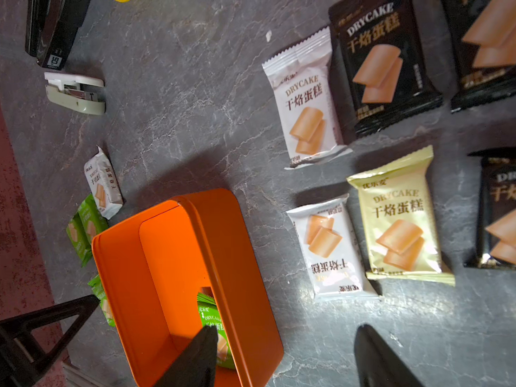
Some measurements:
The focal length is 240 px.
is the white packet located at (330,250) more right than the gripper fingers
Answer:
yes
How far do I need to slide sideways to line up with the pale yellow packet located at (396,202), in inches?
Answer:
3.0 in right
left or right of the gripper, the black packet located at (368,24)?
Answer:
right
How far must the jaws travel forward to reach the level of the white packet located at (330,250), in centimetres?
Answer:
9.1 cm
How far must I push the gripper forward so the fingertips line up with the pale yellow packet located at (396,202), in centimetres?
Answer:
8.2 cm
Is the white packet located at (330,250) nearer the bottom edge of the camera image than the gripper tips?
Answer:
no
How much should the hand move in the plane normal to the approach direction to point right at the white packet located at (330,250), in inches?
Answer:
1.4 in right; 1.0 in down
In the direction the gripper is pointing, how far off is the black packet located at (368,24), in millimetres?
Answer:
119 mm
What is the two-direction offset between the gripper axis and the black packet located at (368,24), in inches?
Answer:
2.0 in right; 4.6 in up
